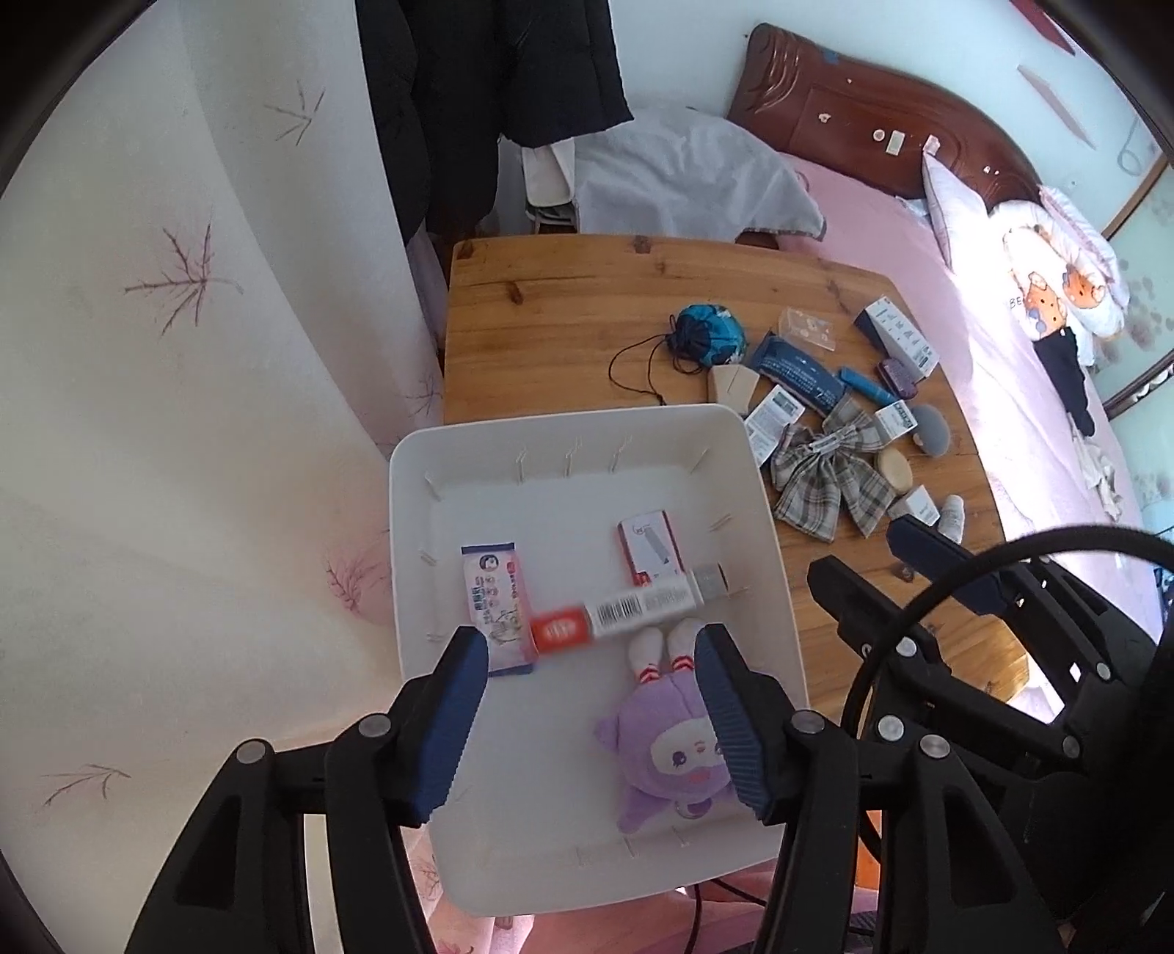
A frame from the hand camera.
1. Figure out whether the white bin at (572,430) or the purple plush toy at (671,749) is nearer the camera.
the purple plush toy
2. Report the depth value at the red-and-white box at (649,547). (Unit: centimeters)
35.9 cm
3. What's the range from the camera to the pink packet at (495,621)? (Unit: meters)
0.325 m
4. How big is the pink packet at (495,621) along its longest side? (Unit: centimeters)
9.9 cm
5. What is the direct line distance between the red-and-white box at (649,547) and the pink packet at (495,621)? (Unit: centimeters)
13.4 cm
